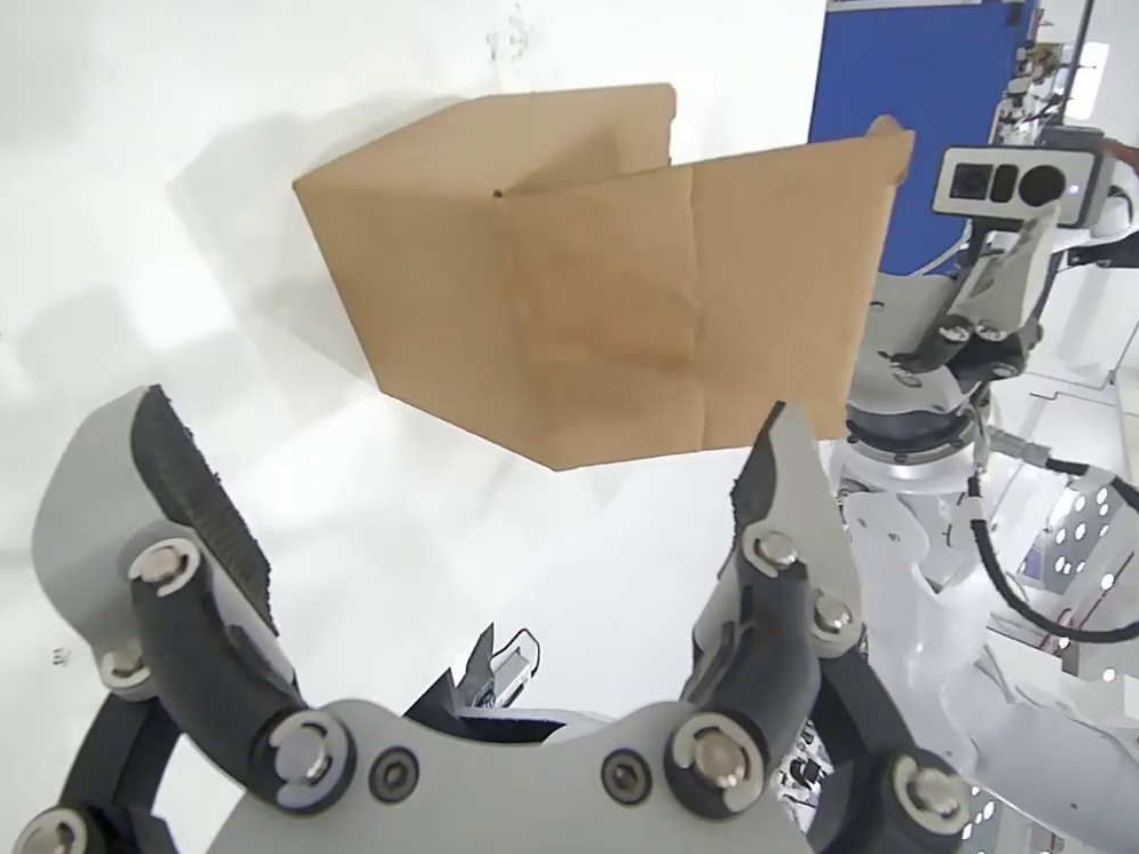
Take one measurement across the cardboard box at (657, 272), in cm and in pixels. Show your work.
Real span ≈ 14.3 cm
Edges: (340, 294), (878, 258)
Span in pixels = √((878 - 340)² + (294 - 258)²) = 539 px
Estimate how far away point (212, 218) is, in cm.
14.2
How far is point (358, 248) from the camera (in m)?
0.152
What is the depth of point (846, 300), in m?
0.114
